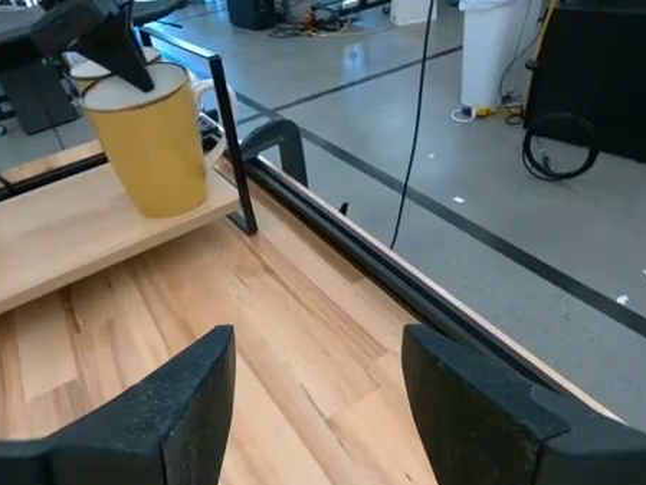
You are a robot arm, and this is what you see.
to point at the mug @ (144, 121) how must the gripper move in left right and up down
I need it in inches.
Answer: 4.8 inches to the left, then 1.1 inches up
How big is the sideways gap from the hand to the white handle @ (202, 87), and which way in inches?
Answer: 3.2 inches to the left
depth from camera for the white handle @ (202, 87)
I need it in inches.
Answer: 16.5 inches
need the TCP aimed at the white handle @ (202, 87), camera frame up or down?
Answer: Up
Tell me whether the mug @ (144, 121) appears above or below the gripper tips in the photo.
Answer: Above
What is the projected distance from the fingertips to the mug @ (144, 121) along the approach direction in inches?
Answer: 12.0 inches
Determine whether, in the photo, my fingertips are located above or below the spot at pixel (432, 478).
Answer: Above
